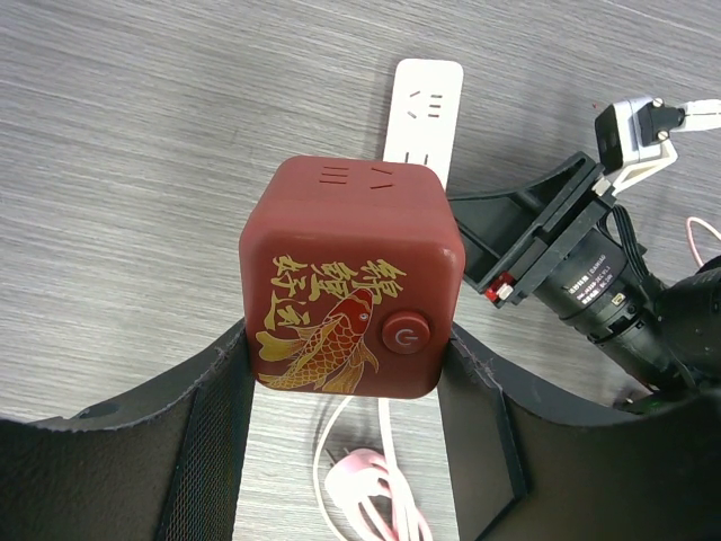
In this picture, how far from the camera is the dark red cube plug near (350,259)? 104 millimetres
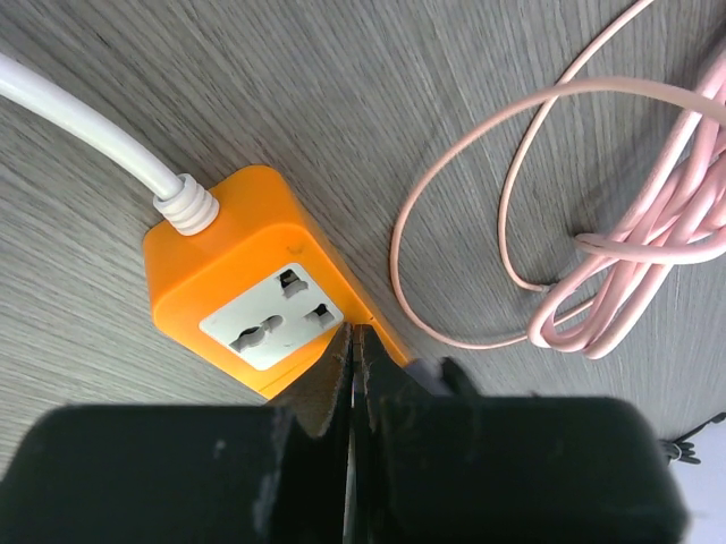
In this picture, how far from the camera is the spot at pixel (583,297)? 267 millimetres
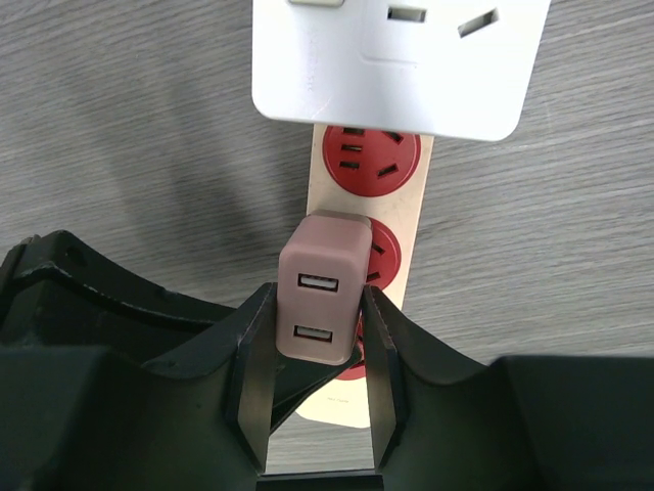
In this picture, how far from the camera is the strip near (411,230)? 156 millimetres
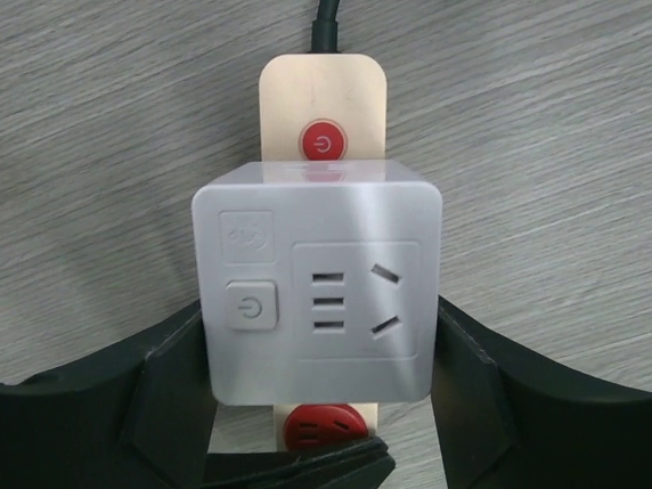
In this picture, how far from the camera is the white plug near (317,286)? 109 millimetres
